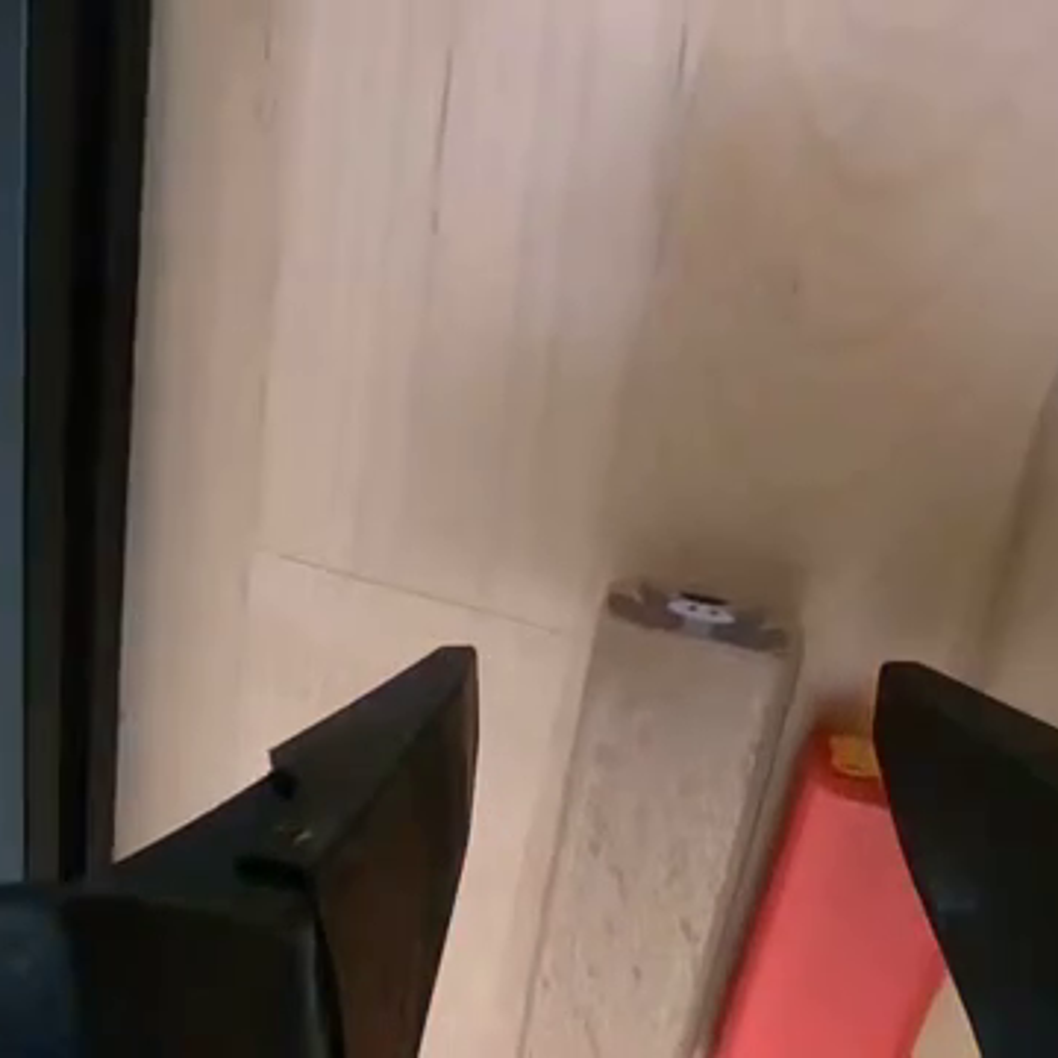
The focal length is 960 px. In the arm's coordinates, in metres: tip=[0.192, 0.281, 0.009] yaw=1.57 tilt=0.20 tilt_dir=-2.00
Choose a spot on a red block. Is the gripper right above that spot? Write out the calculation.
Red block: pixel (827, 912)
Spot straight below the gripper: (710, 678)
Offset right in the picture ~ 0.015 m
Offset up in the picture ~ -0.031 m
Picture right, in the arm's axes = (cos(yaw), sin(yaw)) = (cos(1.57), sin(1.57)) = (0.001, 1.000)
Picture up, in the arm's axes = (-sin(yaw), cos(yaw)) = (-1.000, 0.001)
Move = offset right * picture right + offset up * picture up = 0.015 * (0.001, 1.000) + (-0.031) * (-1.000, 0.001) = (0.031, 0.015) m
Target = tip + move = (0.192, 0.281) + (0.031, 0.015) = (0.223, 0.296) m
Distance to move = sqrt(0.031**2 + 0.015**2) = 0.034 m
Lined up (within 0.02 m)? 0.034 >= 0.02, so no
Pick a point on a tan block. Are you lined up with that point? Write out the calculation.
Tan block: pixel (662, 809)
Spot straight below the gripper: (710, 678)
Offset right in the picture ~ -0.006 m
Offset up in the picture ~ -0.019 m
Picture right, in the arm's axes = (cos(yaw), sin(yaw)) = (cos(1.57), sin(1.57)) = (0.001, 1.000)
Picture up, in the arm's axes = (-sin(yaw), cos(yaw)) = (-1.000, 0.001)
Move = offset right * picture right + offset up * picture up = -0.006 * (0.001, 1.000) + (-0.019) * (-1.000, 0.001) = (0.019, -0.006) m
Target = tip + move = (0.192, 0.281) + (0.019, -0.006) = (0.211, 0.275) m
Distance to move = sqrt(0.019**2 + (-0.006)**2) = 0.01992 m
Lined up (within 0.02 m)? 0.01992 < 0.02, so yes
